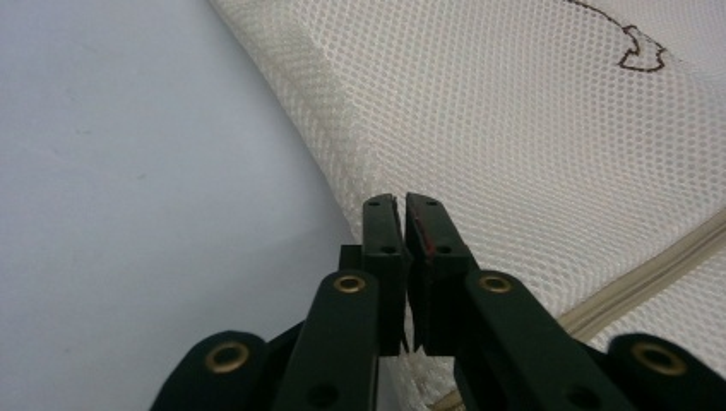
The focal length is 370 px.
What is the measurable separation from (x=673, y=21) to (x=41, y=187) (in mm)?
371

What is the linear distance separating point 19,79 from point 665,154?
300 mm

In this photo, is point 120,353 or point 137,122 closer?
point 120,353

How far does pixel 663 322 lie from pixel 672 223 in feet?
0.17

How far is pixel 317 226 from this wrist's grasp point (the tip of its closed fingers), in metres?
0.04

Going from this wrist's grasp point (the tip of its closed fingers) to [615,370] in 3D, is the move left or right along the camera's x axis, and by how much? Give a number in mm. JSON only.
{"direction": "right", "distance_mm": 30}

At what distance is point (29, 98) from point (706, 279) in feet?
0.96

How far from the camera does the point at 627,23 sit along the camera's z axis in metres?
0.23

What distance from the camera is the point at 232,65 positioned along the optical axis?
174 mm

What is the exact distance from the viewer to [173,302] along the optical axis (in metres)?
0.12

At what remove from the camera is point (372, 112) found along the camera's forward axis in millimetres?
173

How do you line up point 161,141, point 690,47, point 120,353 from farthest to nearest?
point 690,47 → point 161,141 → point 120,353

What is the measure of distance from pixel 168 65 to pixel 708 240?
258 mm

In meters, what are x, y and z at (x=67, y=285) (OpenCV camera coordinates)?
(-0.095, 0.026, 0.118)

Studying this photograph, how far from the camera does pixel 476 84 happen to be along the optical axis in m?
0.19

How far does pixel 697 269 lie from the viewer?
0.16 m

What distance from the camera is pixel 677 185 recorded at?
0.590 feet

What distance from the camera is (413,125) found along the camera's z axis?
174 millimetres

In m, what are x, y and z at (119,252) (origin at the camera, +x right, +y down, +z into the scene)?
(-0.083, 0.016, 0.126)

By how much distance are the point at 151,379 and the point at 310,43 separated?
0.14m

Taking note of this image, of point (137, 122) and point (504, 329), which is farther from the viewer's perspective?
point (137, 122)

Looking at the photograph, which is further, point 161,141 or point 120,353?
point 161,141

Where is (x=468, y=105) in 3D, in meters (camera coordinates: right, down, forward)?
(0.053, -0.050, 0.186)

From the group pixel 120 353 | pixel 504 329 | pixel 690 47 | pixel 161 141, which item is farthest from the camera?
pixel 690 47

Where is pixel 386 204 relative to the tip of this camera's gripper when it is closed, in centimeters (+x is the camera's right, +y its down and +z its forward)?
(-0.4, -0.8, -1.5)

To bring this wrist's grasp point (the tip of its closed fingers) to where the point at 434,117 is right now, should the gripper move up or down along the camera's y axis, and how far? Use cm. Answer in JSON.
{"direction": "up", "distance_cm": 5.0}

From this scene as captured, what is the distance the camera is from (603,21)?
0.23 metres
